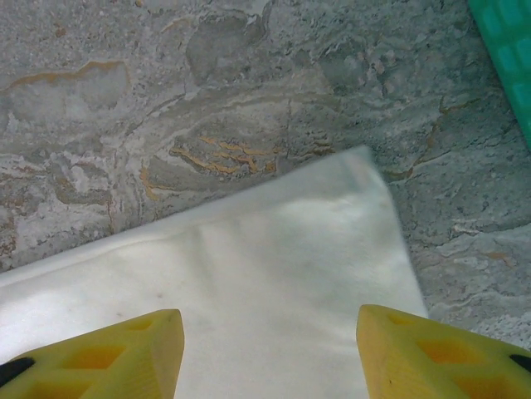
- Straight-line distance, gripper fingertips to the white cloth seen at (268, 269), in m?
- 0.035 metres
- Figure out if the end effector must move up or down in its own image frame to point at the teal basket seen at (502, 20).
- up
- How far apart sideways are the gripper tips and the teal basket seen at (502, 20), and in what direction, in m?
- right 0.065 metres
